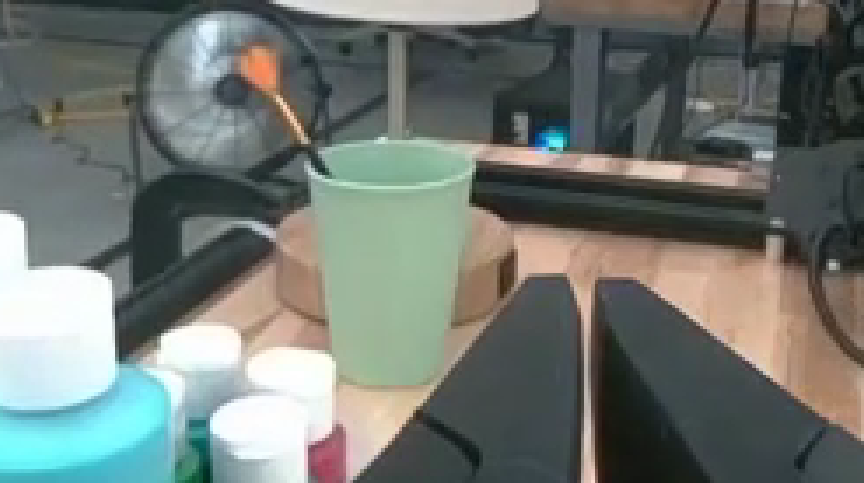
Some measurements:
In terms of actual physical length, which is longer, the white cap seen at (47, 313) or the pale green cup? the pale green cup
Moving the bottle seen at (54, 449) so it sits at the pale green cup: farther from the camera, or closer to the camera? farther
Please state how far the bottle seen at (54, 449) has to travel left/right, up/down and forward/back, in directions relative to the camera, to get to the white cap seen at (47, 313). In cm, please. left by 0.3 cm, up by 2.8 cm and forward by 0.3 cm
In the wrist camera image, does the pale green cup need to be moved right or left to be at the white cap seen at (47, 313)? left
